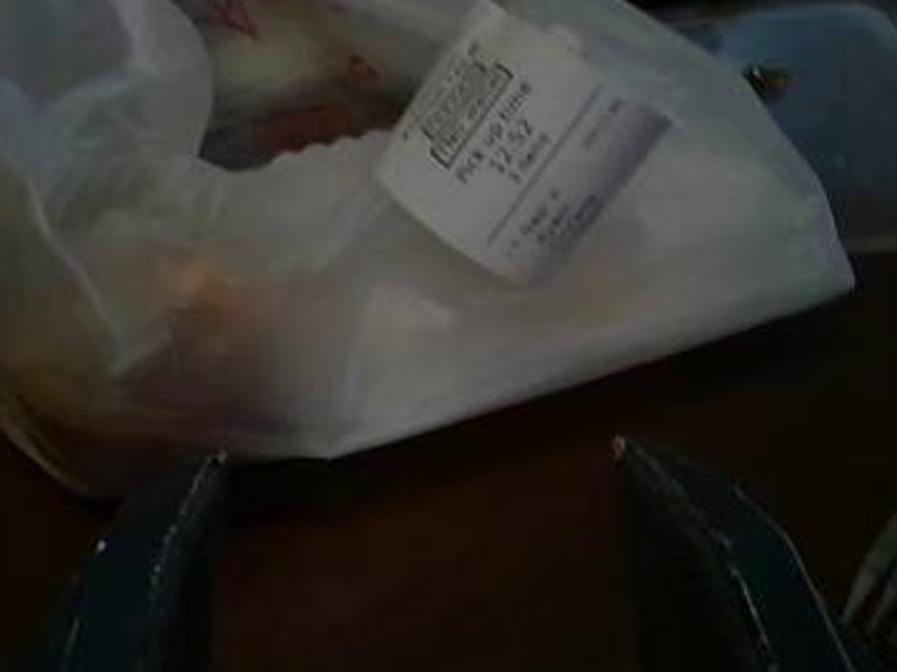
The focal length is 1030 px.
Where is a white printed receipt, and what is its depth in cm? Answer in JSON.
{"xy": [518, 141], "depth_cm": 24.3}
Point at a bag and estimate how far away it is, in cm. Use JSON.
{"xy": [81, 43], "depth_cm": 27.6}
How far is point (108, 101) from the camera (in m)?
0.276
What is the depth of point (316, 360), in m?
0.262
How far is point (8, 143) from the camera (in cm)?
25.3
